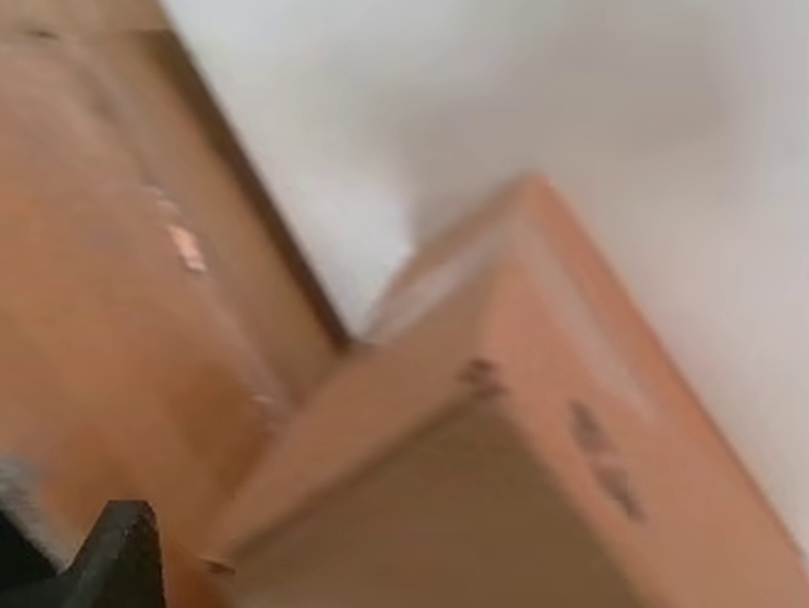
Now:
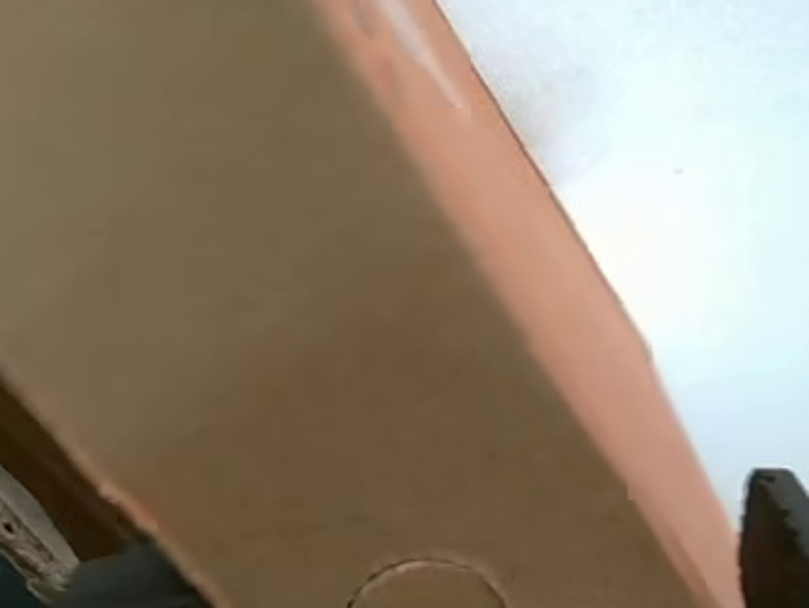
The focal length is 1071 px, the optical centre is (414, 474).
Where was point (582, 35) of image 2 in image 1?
[742, 346]
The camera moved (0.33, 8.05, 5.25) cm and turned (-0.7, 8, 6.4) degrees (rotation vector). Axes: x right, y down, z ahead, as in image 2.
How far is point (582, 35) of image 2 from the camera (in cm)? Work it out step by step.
In image 1: (742, 346)
Lens distortion: small
Corrected for the turn = (742, 346) rotated by (0.7, -8, -6.4) degrees = (569, 310)
Shift in y = 310 - 35 = 275 px
Pixels from centre = 310 - 474 = -164 px
Depth = (focal length * move down - pixels from centre * move ahead) / shift = (1071 * 8.05 - (-164) * 5.25) / 275 = (8621.55 - (-861)) / 275 = 9482.55 / 275 = 34.5 cm
